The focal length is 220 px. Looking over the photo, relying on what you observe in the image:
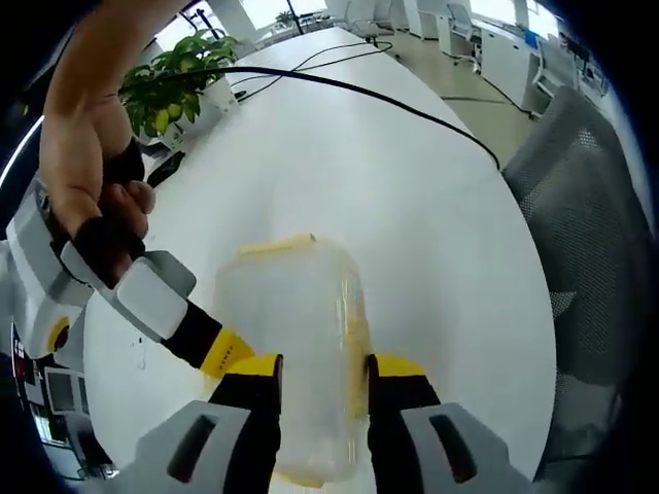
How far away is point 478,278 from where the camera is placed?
17.0cm

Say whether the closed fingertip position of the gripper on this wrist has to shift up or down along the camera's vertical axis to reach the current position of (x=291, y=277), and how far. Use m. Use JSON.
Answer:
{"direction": "up", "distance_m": 0.027}

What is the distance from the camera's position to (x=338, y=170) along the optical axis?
0.872ft

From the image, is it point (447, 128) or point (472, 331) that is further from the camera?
point (447, 128)

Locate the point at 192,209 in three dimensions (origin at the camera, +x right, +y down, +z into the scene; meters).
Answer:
(-0.239, -0.081, 0.331)

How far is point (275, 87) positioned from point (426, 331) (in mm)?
655

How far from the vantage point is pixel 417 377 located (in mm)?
74

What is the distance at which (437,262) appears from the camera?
0.619 feet

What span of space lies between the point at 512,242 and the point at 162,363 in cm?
48.6

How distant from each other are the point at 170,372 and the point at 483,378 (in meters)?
0.380

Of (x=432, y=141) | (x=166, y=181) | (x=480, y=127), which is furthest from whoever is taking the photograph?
(x=480, y=127)

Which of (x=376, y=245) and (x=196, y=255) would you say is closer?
(x=376, y=245)

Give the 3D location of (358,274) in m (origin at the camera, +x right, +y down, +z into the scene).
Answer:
(0.031, 0.019, 0.206)

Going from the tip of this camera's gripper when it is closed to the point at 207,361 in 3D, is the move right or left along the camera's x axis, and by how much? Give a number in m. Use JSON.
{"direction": "left", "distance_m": 0.056}

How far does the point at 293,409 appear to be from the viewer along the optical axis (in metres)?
0.169

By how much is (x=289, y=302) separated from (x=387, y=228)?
0.124 meters

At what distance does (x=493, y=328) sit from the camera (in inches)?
5.83

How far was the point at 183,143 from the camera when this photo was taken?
48.5 cm

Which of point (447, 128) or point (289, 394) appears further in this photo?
point (447, 128)

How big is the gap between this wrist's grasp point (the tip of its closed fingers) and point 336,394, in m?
0.087

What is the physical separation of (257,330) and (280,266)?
74mm

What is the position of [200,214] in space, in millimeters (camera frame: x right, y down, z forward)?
(-209, -67, 315)

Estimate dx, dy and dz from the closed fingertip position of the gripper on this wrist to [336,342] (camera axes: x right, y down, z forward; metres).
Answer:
(0.012, 0.029, 0.062)

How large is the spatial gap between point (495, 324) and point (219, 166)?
479 mm

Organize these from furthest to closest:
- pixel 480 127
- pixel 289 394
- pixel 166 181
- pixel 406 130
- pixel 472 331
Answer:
1. pixel 480 127
2. pixel 166 181
3. pixel 406 130
4. pixel 289 394
5. pixel 472 331

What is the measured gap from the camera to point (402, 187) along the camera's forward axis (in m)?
0.230

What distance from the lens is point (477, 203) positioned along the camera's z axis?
19.8 centimetres
